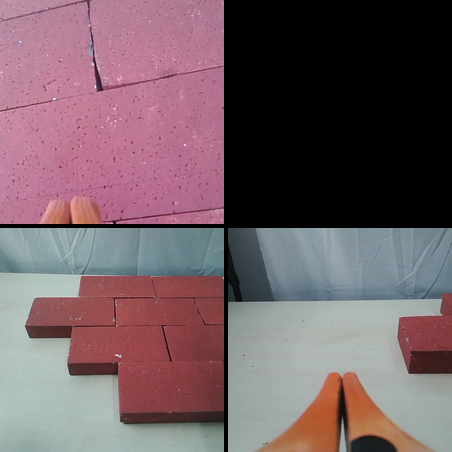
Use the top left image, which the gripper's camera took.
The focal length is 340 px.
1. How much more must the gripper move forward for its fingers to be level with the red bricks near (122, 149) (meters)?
The red bricks near (122, 149): 0.161 meters.
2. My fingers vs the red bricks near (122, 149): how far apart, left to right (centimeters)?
It's 4.4 centimeters right.
